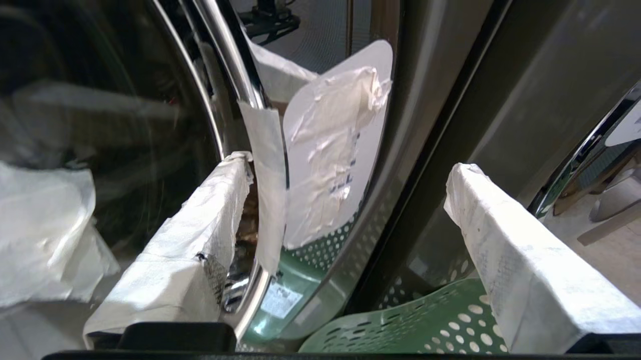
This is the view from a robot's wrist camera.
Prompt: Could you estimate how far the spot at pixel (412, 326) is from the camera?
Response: Approximately 468mm

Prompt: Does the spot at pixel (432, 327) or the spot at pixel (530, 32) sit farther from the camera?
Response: The spot at pixel (432, 327)

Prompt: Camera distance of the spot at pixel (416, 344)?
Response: Approximately 500mm

